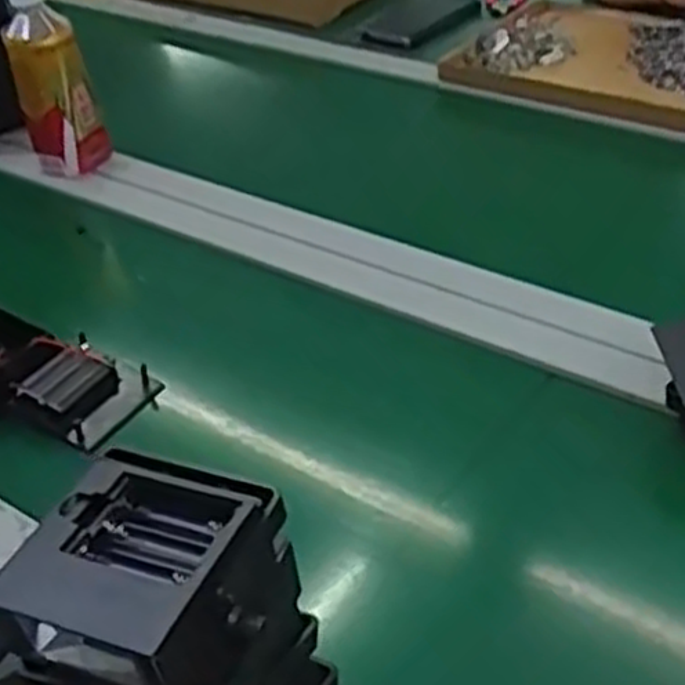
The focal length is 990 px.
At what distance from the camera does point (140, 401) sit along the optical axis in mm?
751

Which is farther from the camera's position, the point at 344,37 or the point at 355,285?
the point at 344,37

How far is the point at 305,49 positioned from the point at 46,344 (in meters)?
0.690

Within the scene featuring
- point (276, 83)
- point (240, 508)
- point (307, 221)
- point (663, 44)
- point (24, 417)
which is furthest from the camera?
point (276, 83)

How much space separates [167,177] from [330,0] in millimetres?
600

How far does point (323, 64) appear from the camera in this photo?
1262 mm

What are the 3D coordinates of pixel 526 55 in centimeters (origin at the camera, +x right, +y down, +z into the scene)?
(22.1, -34.3, 118.6)

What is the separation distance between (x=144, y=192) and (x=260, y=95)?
1.136 feet

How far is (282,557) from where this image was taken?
0.441m

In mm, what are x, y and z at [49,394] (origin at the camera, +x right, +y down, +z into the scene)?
(-210, 38, 724)

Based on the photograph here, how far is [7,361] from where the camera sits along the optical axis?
0.757 meters

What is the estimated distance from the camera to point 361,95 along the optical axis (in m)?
1.196

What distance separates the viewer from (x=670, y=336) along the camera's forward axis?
2.094 ft

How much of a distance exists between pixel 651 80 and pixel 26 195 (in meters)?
0.696

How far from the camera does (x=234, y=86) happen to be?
4.295ft

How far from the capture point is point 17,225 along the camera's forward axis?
1.125 m

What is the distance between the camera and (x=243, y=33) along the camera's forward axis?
4.372 feet

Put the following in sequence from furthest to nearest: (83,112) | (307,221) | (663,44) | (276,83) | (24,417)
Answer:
(276,83) → (663,44) → (83,112) → (307,221) → (24,417)

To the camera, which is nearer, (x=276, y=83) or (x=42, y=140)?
(x=42, y=140)

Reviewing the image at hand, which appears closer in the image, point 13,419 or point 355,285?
point 13,419

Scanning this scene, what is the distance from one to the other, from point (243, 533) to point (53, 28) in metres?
0.758

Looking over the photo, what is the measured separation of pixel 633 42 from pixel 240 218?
57.8 centimetres

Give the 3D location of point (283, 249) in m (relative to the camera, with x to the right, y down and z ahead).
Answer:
(-0.052, -0.084, 0.901)
